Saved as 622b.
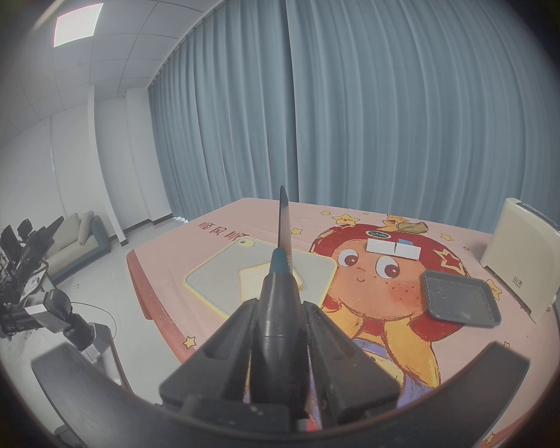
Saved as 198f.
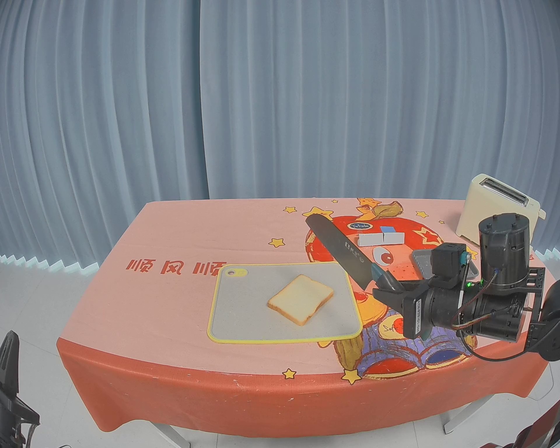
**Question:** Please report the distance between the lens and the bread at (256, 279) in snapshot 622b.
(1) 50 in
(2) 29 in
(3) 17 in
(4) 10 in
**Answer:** (4)

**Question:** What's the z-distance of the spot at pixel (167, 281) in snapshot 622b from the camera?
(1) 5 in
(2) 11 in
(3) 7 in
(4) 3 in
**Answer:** (2)

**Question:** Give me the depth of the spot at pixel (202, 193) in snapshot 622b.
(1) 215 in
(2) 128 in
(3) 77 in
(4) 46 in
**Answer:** (3)

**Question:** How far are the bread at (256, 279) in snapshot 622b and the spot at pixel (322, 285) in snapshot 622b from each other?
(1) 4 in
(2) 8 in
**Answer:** (1)

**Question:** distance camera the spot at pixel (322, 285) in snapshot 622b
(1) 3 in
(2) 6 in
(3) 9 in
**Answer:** (3)

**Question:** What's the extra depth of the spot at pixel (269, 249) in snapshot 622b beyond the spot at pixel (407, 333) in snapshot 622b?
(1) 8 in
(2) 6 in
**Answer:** (1)

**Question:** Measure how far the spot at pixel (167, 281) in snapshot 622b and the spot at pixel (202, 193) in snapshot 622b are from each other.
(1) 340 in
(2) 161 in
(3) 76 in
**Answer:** (3)

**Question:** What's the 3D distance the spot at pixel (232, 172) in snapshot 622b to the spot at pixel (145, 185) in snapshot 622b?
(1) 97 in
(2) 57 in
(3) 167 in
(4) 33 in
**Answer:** (1)

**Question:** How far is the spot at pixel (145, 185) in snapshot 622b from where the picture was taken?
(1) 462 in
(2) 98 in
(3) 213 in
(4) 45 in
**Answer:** (2)

